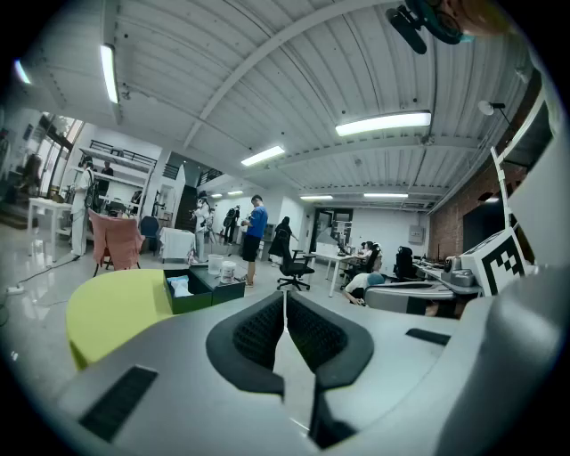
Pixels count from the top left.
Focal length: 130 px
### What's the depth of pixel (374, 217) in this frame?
5.10 meters

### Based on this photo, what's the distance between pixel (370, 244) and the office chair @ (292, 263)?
2.55 meters

